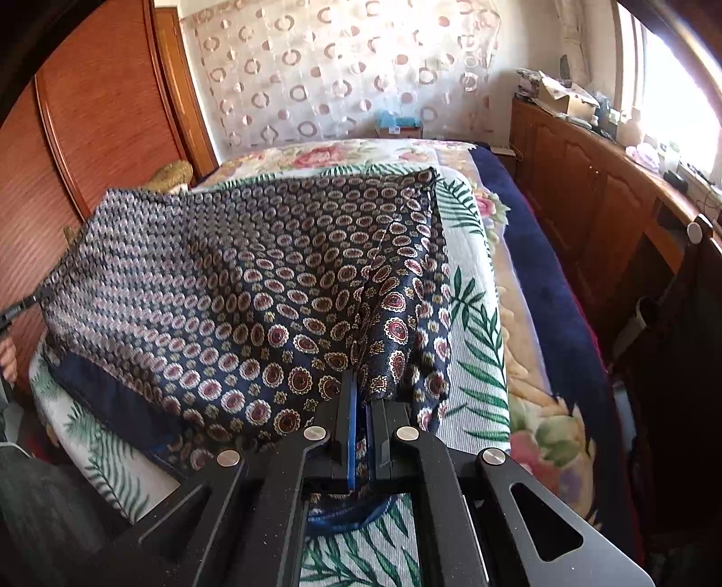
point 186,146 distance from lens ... 104 cm
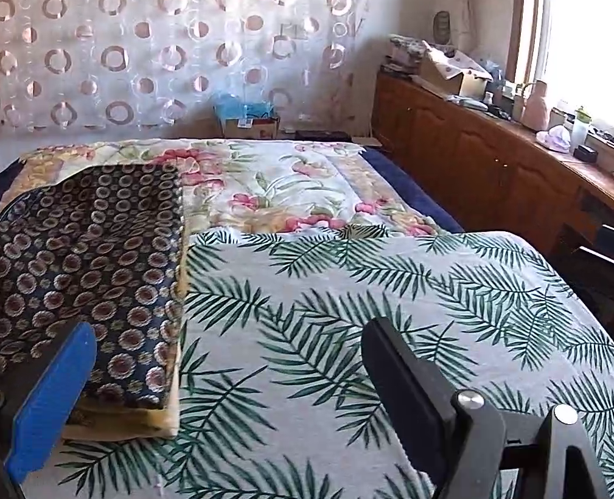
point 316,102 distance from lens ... 199 cm
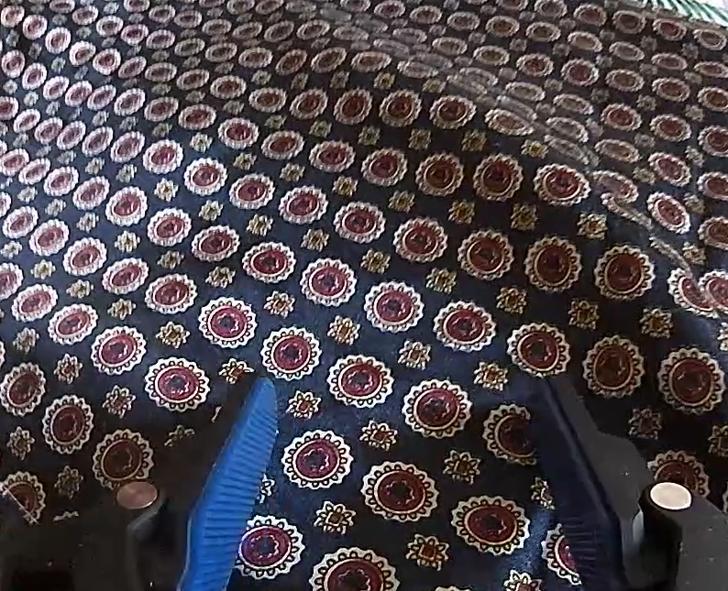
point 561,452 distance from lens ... 9 cm
